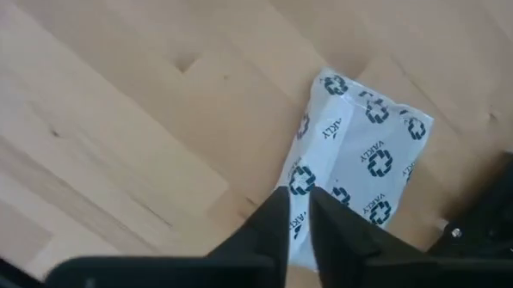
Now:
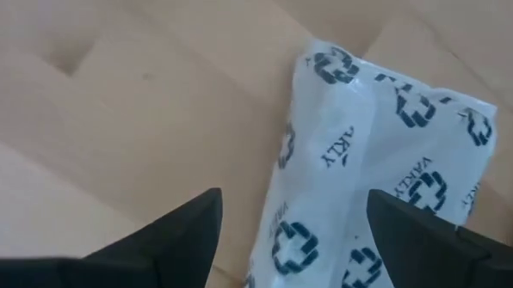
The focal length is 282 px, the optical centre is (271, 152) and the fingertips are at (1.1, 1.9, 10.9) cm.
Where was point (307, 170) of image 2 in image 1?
[314, 139]
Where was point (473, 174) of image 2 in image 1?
[411, 155]
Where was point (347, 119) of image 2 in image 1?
[338, 114]
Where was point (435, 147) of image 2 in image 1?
[387, 136]
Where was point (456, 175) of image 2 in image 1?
[399, 154]
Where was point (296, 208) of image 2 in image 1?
[306, 159]
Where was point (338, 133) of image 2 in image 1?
[332, 121]
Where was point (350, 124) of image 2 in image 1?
[339, 117]
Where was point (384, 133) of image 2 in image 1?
[357, 124]
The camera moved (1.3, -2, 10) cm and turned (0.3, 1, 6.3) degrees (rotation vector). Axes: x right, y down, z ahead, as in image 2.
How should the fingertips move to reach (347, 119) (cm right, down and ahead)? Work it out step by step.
Match in image 1: (338, 114)
Lens distortion: small
Corrected for the turn = (338, 114) rotated by (-0.3, -1, -6.3) degrees = (328, 109)
Disparity in x = 328 - 347 = -19 px
Pixels from centre = 328 - 271 = 57 px
Depth = (focal length * move right - pixels from centre * move ahead) / disparity = (282 * 1.3 - 57 * 10) / (-19) = (366.6 - 570) / (-19) = -203.4 / (-19) = 10.7 cm
Right of the camera = (x - centre x) * depth / focal length = (347 - 271) * 10.7 / 282 = 2.9 cm
Down from the camera = (y - centre y) * depth / focal length = (119 - 152) * 10.7 / 282 = -1.3 cm
Offset = (right, down, depth) - fingertips = (2.9, -1.3, 10.7) - (1.1, 1.9, 10.9) = (1.8, -3.2, -0.2) cm
Is that point where the fingertips would close? no
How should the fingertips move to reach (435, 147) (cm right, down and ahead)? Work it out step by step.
Match in image 1: (387, 136)
Lens distortion: small
Corrected for the turn = (387, 136) rotated by (-0.3, -1, -6.3) degrees = (379, 125)
Disparity in x = 379 - 435 = -56 px
Pixels from centre = 379 - 271 = 108 px
Depth = (focal length * move right - pixels from centre * move ahead) / disparity = (282 * 1.3 - 108 * 10) / (-56) = (366.6 - 1080) / (-56) = -713.4 / (-56) = 12.7 cm
Right of the camera = (x - centre x) * depth / focal length = (435 - 271) * 12.7 / 282 = 7.4 cm
Down from the camera = (y - centre y) * depth / focal length = (147 - 152) * 12.7 / 282 = -0.2 cm
Offset = (right, down, depth) - fingertips = (7.4, -0.2, 12.7) - (1.1, 1.9, 10.9) = (6.3, -2.1, 1.8) cm
Is that point where the fingertips would close? no
